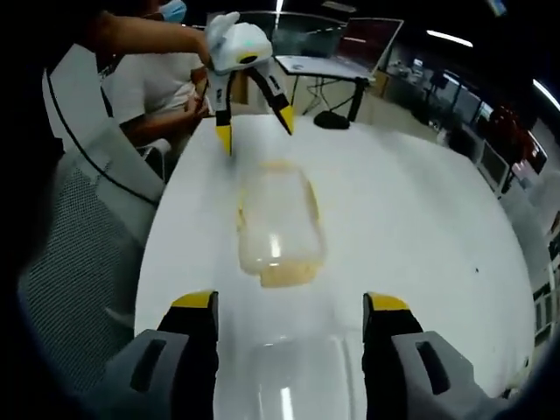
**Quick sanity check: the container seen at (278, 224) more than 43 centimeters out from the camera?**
No

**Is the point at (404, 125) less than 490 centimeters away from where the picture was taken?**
Yes

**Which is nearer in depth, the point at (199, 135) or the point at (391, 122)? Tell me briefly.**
The point at (199, 135) sits closer.

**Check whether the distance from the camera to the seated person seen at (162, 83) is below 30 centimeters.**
No

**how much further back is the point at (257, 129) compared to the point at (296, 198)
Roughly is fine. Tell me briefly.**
Something like 12 centimeters.

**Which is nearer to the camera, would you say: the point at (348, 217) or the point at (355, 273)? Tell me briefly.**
The point at (355, 273) is the nearer one.

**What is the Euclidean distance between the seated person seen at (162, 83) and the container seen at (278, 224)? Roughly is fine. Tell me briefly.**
Around 72 centimeters, point to point.

